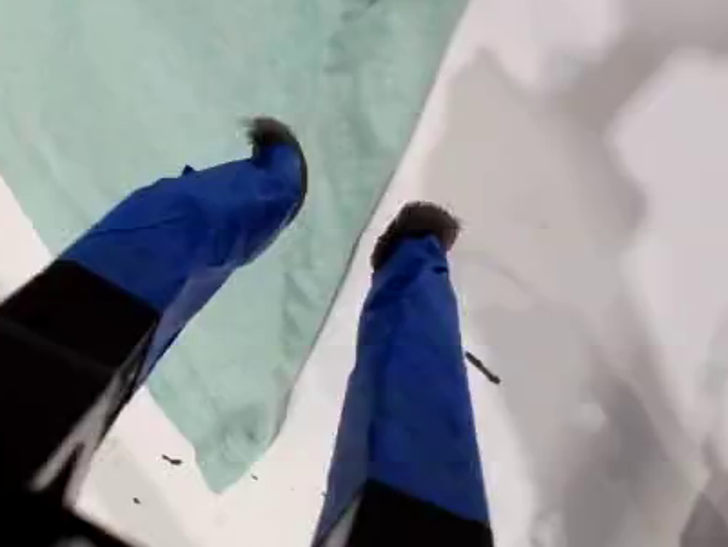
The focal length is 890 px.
The t-shirt at (182, 15) and the point at (29, 177): which of them is farther from the lens?
(A) the t-shirt at (182, 15)
(B) the point at (29, 177)
-> B
hey which is further back, the point at (305, 520) or the point at (529, 467)
(A) the point at (305, 520)
(B) the point at (529, 467)
-> A
Is the point at (98, 484) at less than 90 centimetres from the camera?
(A) Yes
(B) No
-> A
Tell me the distance between the camera and the point at (118, 437).
(A) 18.9 centimetres
(B) 39.8 centimetres
-> B
What's the depth to the point at (580, 238)?
(A) 41.3 centimetres
(B) 13.3 centimetres
(C) 28.3 centimetres
(D) 19.4 centimetres
-> C
I want to know how far the point at (520, 195) is from the camera.
(A) 60.9 centimetres
(B) 127.3 centimetres
(C) 13.9 centimetres
(D) 29.1 centimetres
-> D
